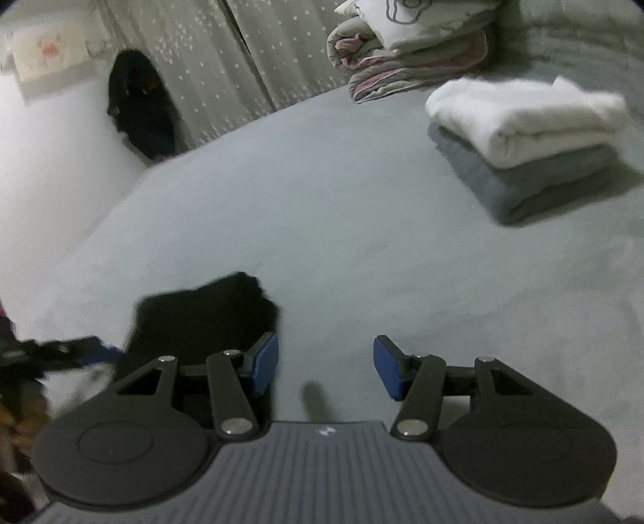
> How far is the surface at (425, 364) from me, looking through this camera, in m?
about 0.088 m
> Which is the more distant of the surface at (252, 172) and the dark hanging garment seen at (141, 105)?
the dark hanging garment seen at (141, 105)
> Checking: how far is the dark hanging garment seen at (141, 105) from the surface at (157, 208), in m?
about 1.921 m
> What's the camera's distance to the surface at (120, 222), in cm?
about 84.2 cm
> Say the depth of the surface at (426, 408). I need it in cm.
about 6.3 cm
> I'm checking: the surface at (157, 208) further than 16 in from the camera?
yes
